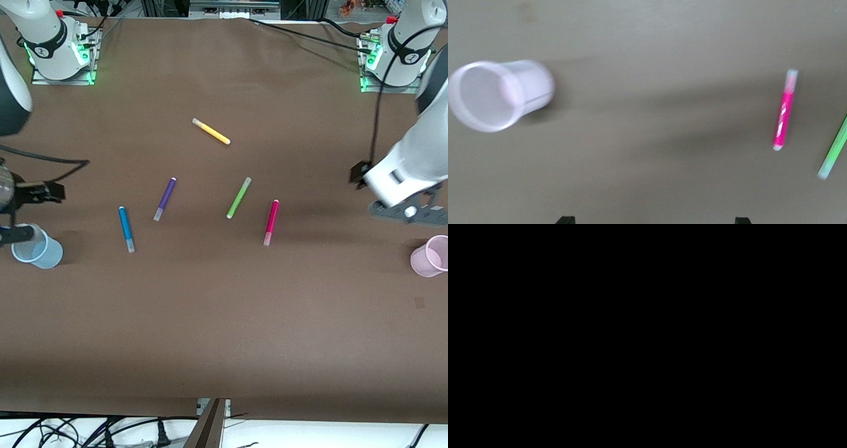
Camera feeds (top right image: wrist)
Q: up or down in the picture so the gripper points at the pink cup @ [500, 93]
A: up
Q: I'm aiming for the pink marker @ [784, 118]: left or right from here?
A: right
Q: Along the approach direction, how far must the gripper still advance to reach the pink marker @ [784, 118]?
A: 0.28 metres
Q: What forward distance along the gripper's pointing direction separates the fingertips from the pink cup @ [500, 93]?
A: 0.27 metres
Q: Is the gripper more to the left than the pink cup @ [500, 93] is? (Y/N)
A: N
